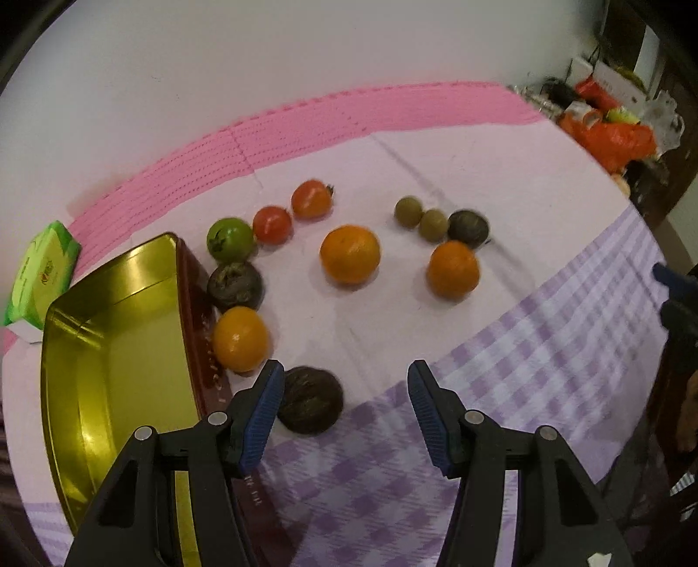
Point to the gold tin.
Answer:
(109, 358)

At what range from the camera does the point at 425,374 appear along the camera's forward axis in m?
0.100

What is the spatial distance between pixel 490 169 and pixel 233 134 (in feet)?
1.082

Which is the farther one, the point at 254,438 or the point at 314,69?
the point at 314,69

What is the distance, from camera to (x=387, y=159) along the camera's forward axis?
0.253 metres

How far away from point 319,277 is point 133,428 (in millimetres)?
187

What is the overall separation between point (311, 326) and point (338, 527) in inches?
5.14

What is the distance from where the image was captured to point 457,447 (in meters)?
0.064

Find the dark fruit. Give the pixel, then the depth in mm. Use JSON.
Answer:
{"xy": [311, 400], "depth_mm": 129}

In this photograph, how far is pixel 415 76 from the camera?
359 millimetres

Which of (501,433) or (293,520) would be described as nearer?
(501,433)

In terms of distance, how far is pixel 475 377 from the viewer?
156 millimetres

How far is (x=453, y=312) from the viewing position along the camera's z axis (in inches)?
6.97

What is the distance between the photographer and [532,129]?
0.341 m

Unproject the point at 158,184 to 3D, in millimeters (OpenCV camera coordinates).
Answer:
(-236, -141, 255)

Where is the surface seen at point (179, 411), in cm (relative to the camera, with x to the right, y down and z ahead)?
(-11.3, 7.8, 14.5)

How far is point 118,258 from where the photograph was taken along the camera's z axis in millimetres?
146

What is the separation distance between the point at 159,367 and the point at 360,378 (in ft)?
0.476

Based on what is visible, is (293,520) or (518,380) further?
(518,380)
